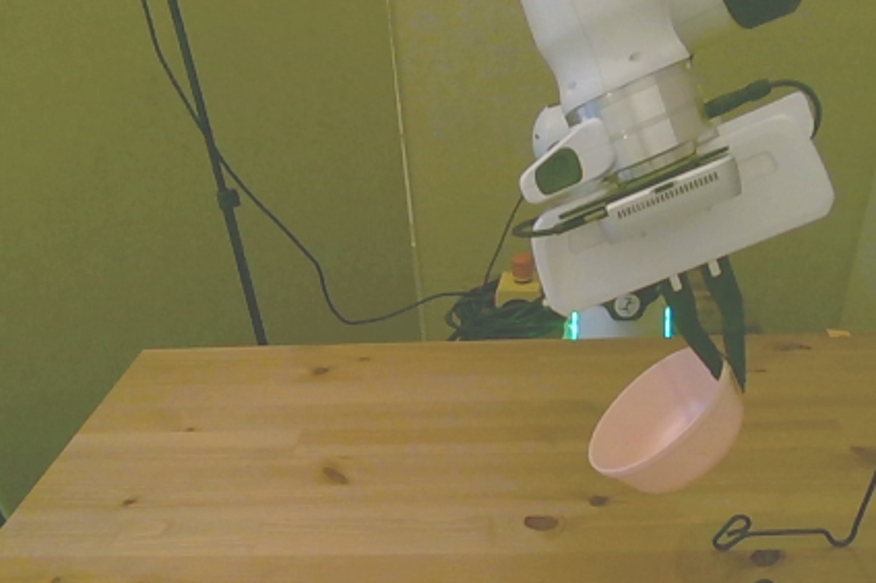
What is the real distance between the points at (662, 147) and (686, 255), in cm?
7.7
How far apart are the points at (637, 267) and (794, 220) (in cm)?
10.4
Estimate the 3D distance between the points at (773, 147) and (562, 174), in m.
0.13
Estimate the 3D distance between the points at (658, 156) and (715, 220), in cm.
6.3
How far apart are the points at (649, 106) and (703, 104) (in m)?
0.04
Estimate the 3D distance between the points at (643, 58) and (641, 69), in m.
0.006
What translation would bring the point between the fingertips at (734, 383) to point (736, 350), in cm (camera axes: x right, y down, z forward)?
-0.4, -2.3, -1.9
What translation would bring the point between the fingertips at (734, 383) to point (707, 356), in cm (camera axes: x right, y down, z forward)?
-2.3, -1.9, -1.5
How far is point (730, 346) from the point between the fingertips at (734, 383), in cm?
3.3
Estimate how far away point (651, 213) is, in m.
0.54
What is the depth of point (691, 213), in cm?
53.7
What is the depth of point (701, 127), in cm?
51.0
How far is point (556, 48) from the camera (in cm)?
50.4
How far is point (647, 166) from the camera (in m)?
0.52
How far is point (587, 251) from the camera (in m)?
0.55
